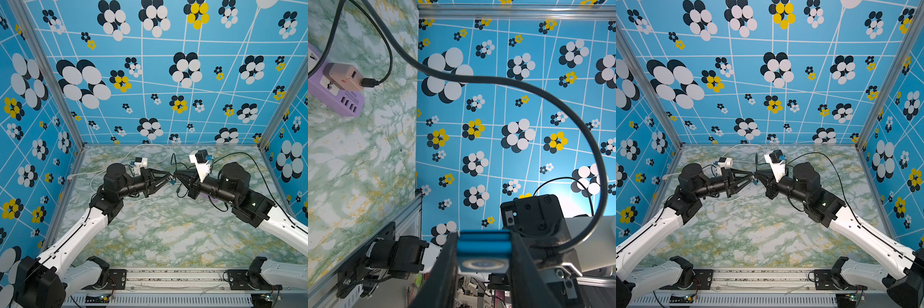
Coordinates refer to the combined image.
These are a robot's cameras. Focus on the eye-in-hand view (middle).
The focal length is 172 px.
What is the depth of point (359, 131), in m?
0.411
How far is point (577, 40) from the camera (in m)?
0.703
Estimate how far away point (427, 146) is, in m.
0.793
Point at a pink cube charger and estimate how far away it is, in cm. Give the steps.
Pixel: (343, 75)
Edge pixels: (342, 88), (345, 64)
Apparent size = √((345 - 342)² + (88 - 64)²) = 24 px
Real size ≈ 4.3 cm
Depth = focal length · real size / apparent size = 172 · 4.3 / 24 = 30.8 cm
